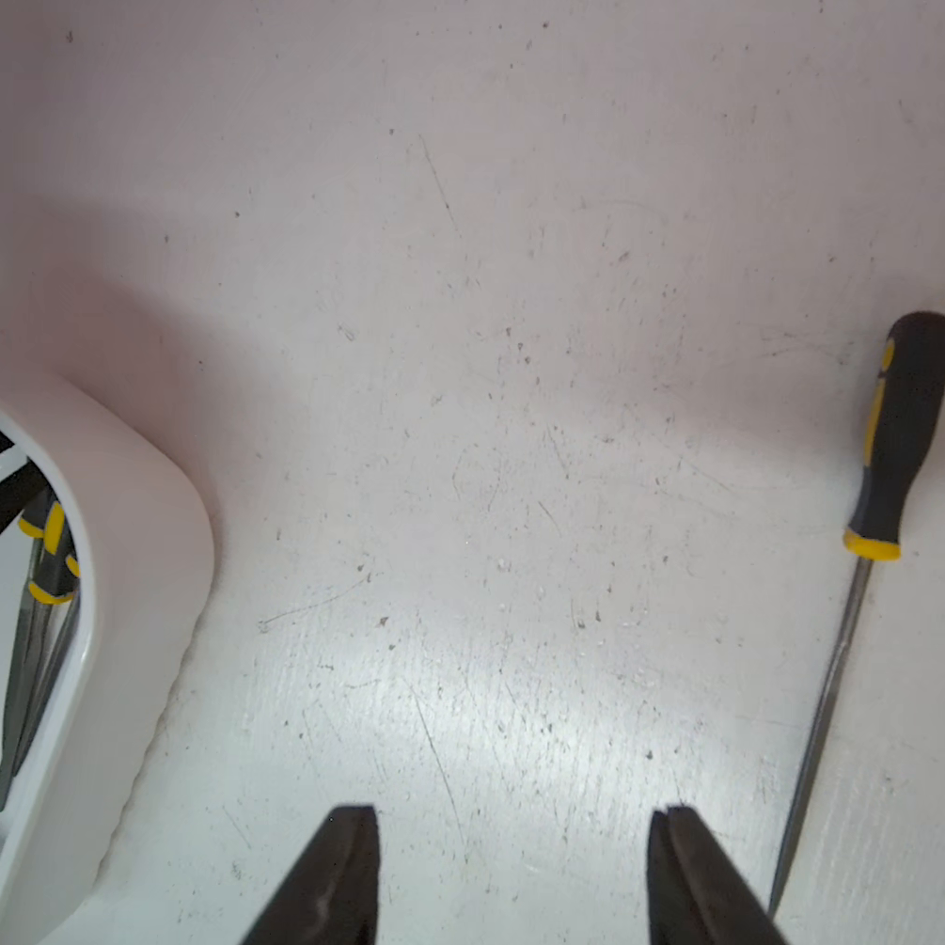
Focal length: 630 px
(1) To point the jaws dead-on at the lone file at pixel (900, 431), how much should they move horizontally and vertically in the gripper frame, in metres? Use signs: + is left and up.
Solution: [-0.097, 0.026]
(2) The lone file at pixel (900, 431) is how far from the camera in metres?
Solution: 0.166
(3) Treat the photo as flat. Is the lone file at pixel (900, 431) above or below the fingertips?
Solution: above
